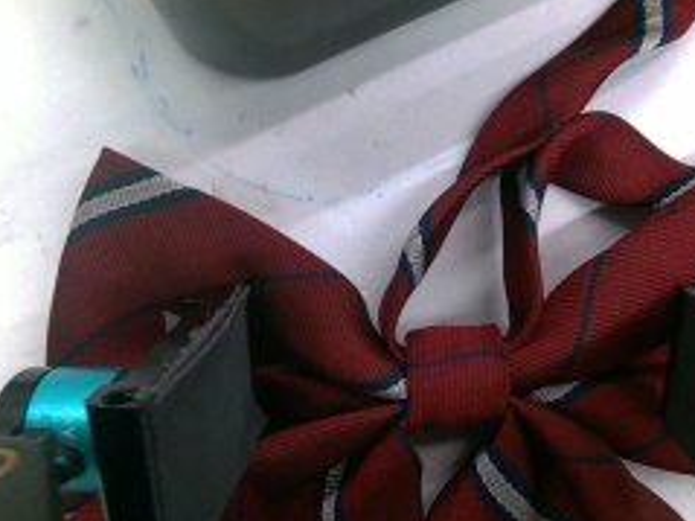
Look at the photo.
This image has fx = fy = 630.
The range from the camera to the spot at pixel (571, 24) is 5 in.
The camera is separated from the spot at pixel (684, 138) by 5 in.
In camera coordinates, the spot at pixel (344, 408) has a depth of 4 in.
The estimated depth of the spot at pixel (10, 112) from the camera is 5 in.
From where the picture was taken, the spot at pixel (629, 129) is about 4 in away.
The estimated depth of the spot at pixel (47, 406) from the camera is 3 in.
In this image, the depth of the spot at pixel (478, 277) is roughly 4 in.
The 3D distance between the spot at pixel (571, 24) and the spot at pixel (629, 129) comes to 1 in.
